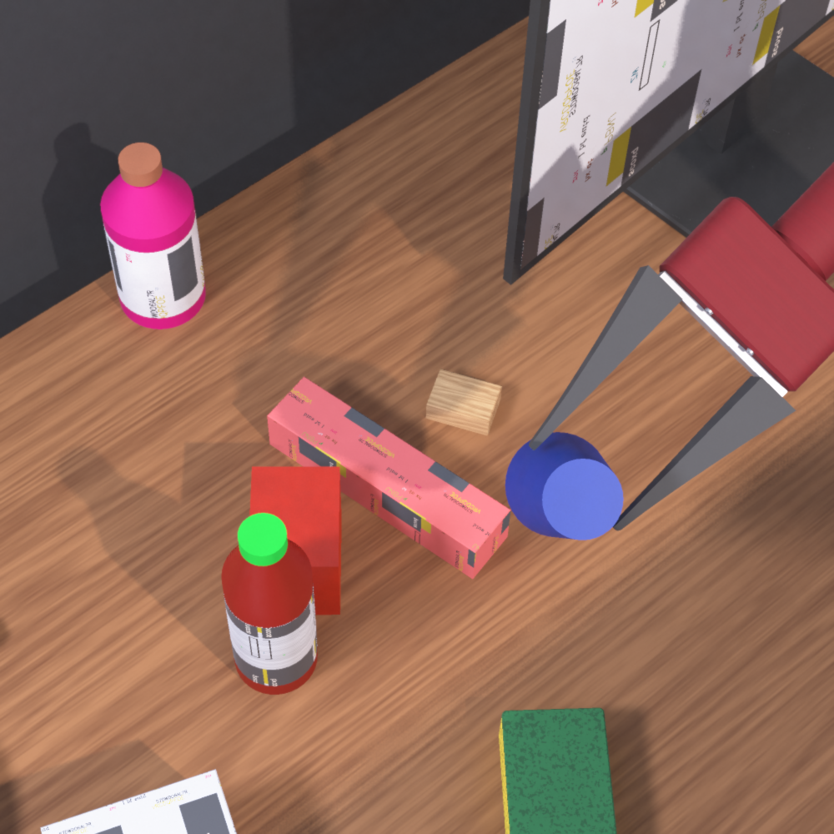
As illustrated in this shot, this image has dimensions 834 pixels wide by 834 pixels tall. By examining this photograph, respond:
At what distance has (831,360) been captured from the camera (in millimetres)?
1386

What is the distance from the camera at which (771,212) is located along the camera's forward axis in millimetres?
1450

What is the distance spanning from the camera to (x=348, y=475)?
50.64 inches

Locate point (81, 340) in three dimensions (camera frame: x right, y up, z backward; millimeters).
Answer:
(-259, 59, -1383)

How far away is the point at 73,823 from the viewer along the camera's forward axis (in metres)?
1.10

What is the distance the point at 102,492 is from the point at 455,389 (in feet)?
0.89

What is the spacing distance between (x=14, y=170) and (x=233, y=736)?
0.47m

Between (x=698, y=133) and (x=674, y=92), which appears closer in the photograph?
(x=674, y=92)

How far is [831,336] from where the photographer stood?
41.10 inches

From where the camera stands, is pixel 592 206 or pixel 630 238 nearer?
pixel 592 206

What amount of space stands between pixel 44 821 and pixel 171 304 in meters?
0.40

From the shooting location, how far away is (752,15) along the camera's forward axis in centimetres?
131.6

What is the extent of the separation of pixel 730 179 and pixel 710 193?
2.3 centimetres

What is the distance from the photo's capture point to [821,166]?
1477 millimetres

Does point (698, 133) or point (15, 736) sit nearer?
point (15, 736)

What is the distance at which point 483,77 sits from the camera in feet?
5.04

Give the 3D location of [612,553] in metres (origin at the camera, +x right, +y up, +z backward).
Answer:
(0.141, -0.098, -1.292)
